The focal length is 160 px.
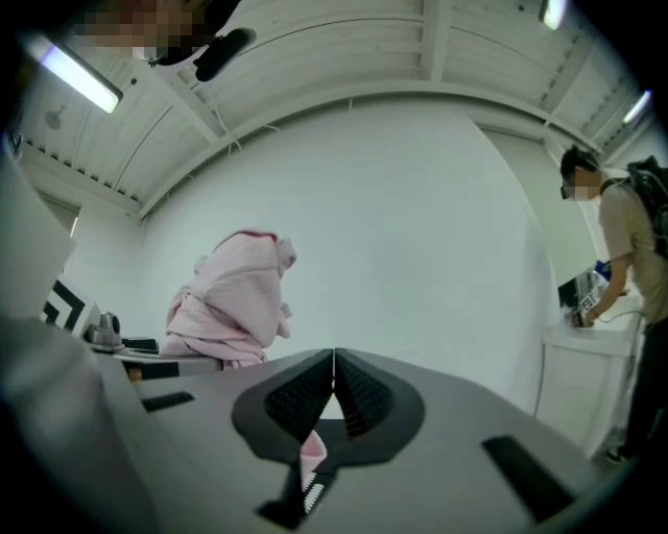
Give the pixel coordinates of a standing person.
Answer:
[625,262]

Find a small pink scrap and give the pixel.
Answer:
(311, 455)

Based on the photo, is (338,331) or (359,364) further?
(338,331)

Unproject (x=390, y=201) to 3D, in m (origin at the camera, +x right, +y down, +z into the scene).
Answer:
(0.268, -0.321, 0.693)

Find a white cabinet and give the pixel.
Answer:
[580, 377]

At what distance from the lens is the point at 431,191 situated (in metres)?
0.66

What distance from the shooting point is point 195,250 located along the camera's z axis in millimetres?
932

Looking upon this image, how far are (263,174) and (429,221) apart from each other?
102.8cm

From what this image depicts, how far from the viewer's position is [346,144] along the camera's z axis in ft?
2.67

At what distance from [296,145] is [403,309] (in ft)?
3.86

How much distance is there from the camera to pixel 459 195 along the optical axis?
0.63m

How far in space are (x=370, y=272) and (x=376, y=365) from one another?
59.7cm

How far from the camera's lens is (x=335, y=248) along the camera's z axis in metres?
0.71

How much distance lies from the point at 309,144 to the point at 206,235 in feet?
3.12

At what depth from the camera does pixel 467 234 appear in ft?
1.95

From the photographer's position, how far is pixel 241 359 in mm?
129

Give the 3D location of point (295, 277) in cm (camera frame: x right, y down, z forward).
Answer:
(-18.1, 4.2, 72.1)

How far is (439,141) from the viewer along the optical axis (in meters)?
0.70

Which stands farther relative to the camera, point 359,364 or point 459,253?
point 459,253
